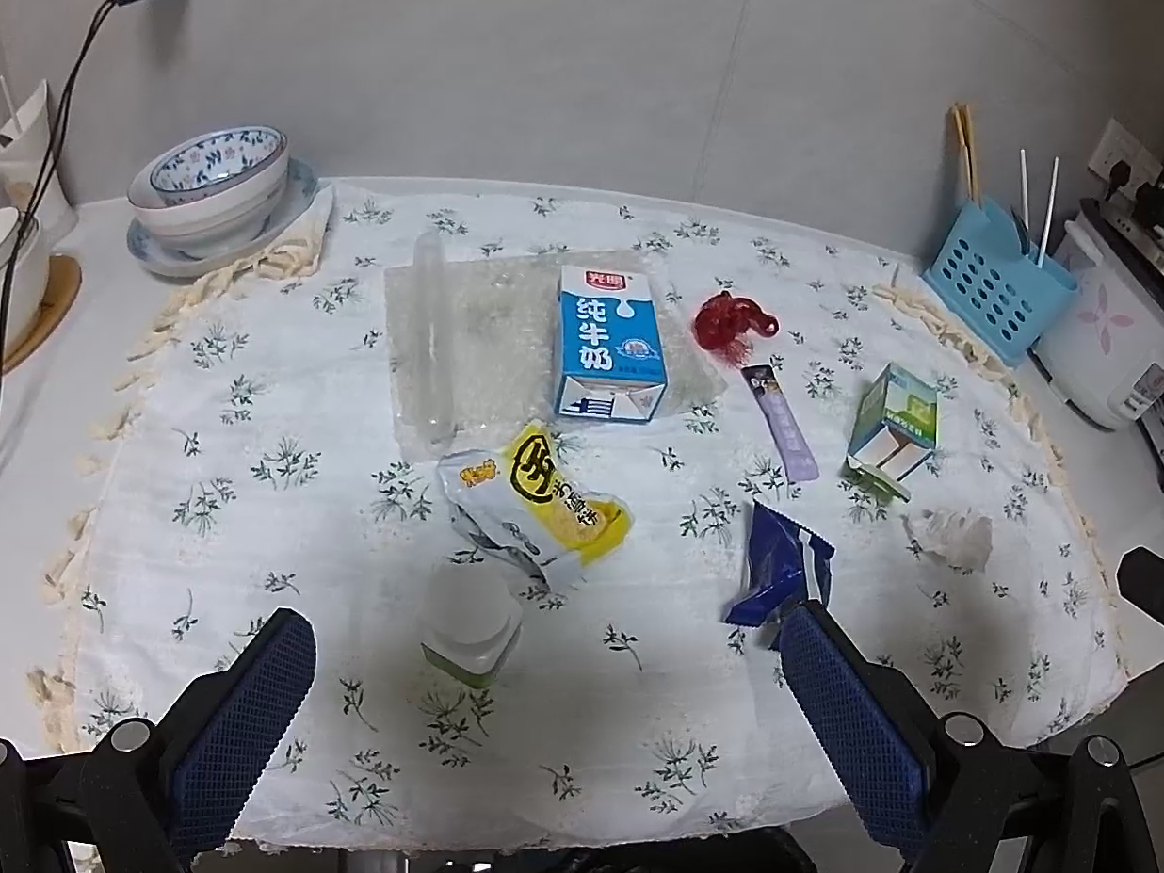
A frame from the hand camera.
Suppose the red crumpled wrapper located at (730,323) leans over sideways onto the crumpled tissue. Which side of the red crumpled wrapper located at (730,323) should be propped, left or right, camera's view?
right
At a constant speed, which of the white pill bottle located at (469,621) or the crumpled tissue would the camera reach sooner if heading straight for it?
the white pill bottle
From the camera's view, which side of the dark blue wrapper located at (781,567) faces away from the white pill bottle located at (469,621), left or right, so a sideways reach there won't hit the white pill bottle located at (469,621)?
right
